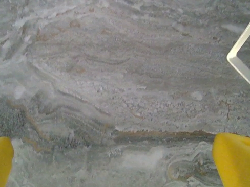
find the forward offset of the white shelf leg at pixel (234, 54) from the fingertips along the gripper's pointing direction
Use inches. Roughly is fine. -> approx. 5 in
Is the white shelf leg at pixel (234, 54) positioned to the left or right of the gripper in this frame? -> right
